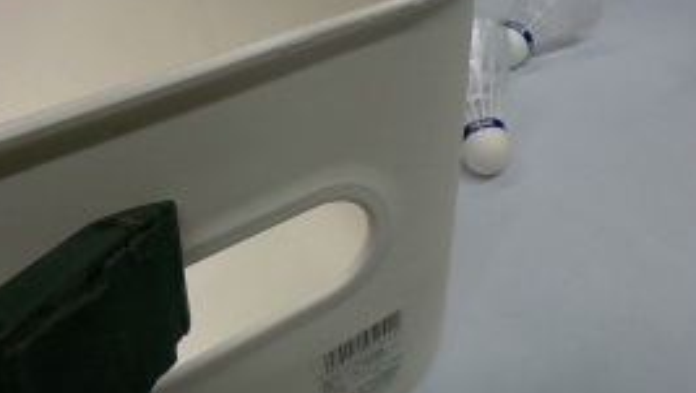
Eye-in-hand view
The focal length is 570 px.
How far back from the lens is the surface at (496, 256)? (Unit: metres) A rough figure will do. Roughly 0.25 metres.
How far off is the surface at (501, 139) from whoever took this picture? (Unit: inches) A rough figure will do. I'd estimate 11 inches.
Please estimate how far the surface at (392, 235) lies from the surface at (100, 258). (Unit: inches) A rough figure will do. It's about 3 inches.
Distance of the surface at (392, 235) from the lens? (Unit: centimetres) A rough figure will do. 14 centimetres or so.
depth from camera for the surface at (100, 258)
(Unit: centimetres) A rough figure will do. The surface at (100, 258) sits about 7 centimetres away.
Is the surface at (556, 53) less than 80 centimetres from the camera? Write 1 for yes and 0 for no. 1
